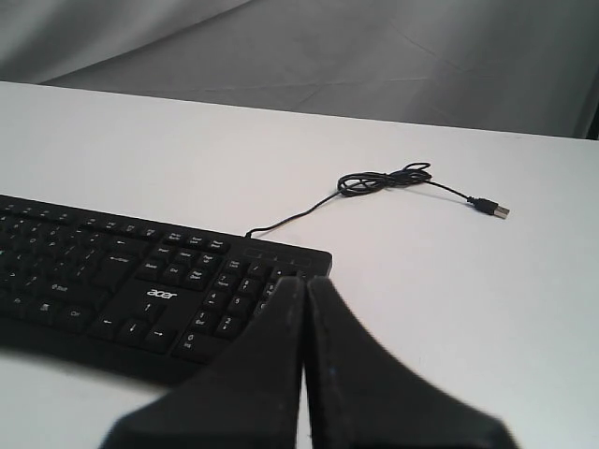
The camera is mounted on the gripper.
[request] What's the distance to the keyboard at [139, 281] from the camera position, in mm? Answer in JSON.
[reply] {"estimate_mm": 360}
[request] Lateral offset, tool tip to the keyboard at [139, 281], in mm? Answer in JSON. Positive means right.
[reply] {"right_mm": -122}
